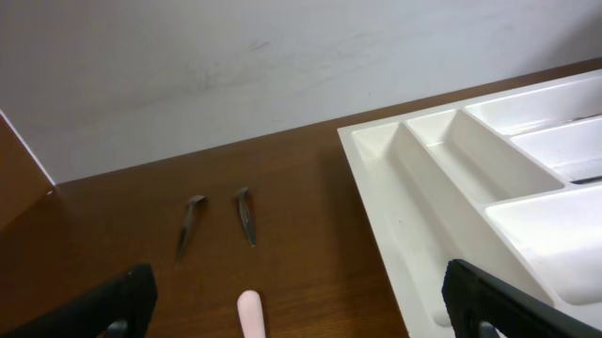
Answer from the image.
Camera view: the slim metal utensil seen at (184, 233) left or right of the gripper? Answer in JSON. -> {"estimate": "left"}
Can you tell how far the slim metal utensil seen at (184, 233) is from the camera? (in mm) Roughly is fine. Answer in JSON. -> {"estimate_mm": 407}
